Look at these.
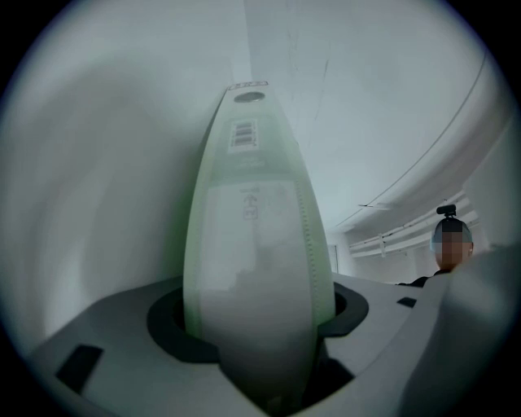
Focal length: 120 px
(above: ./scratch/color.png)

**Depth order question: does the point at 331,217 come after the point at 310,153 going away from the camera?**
Yes.

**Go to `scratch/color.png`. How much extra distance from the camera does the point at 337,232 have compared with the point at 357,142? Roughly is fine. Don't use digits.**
One hundred forty-two centimetres.

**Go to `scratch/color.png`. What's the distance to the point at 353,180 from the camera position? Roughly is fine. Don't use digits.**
Eighty-eight centimetres.

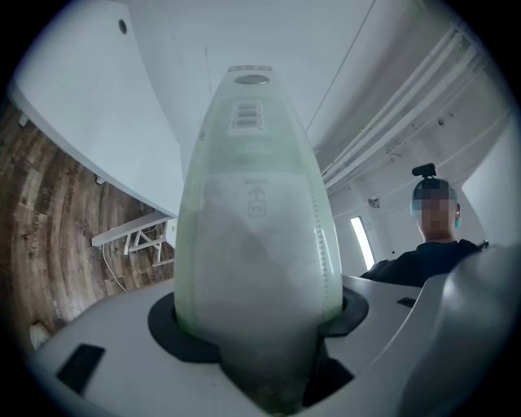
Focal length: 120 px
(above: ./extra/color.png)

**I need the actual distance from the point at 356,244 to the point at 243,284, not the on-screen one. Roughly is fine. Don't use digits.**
Two hundred ninety-two centimetres.

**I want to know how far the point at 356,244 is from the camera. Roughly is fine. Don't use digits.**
Two hundred nine centimetres.

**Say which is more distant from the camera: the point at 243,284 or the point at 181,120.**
The point at 181,120.

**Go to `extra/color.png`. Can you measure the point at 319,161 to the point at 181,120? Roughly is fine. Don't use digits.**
Two hundred twenty-eight centimetres.

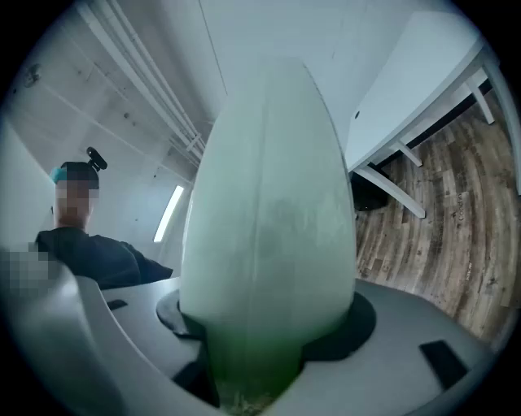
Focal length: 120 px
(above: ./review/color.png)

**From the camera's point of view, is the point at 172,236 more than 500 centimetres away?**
No.

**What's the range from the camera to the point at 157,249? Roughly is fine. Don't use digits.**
Two hundred forty-one centimetres.

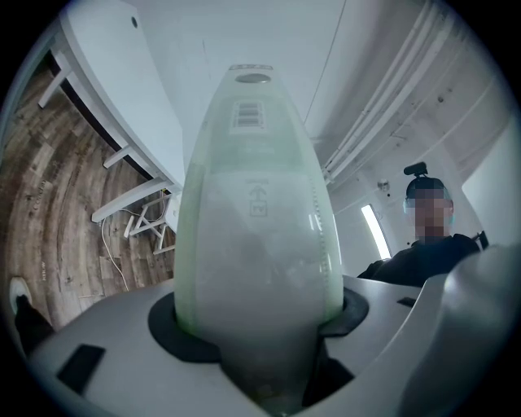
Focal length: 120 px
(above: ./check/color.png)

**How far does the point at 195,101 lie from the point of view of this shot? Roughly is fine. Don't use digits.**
Seventy-five centimetres.

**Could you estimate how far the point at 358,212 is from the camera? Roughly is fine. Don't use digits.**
Two hundred nine centimetres.

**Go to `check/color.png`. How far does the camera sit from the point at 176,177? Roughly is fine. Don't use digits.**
Fifty-seven centimetres.

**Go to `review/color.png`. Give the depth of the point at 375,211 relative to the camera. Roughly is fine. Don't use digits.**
One hundred nine centimetres.

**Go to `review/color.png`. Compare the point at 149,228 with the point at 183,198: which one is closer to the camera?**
The point at 149,228.

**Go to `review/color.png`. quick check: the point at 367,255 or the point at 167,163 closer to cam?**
The point at 367,255.

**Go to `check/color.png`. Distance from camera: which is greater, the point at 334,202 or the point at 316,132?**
The point at 334,202.

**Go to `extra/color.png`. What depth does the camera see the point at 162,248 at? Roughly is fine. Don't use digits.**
One hundred thirty centimetres.

